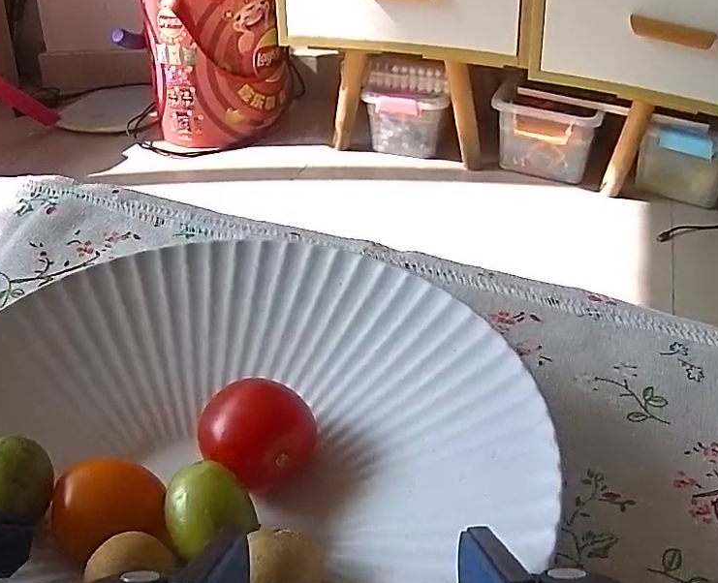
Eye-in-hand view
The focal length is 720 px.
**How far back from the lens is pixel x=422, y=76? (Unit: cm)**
Roughly 111.6 centimeters.

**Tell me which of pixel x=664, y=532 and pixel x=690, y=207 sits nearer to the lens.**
Pixel x=664, y=532 is nearer the lens.

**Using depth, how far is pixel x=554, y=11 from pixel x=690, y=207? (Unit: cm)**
~38.5 centimeters

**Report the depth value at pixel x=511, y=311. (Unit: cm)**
Estimated at 31.8 centimeters.

